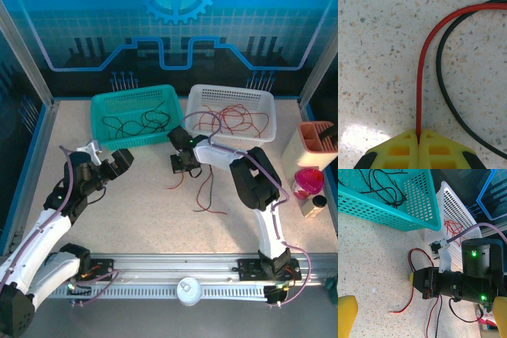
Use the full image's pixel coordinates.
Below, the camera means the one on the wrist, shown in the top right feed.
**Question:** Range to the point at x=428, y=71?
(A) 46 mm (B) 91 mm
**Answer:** B

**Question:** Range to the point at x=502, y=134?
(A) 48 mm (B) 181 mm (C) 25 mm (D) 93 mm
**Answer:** D

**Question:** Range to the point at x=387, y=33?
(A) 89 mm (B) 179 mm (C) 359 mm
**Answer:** A

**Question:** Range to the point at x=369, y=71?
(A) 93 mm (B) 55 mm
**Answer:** A

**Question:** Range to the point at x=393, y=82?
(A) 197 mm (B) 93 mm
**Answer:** B

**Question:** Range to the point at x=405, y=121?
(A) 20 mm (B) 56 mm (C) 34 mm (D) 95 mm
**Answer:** D

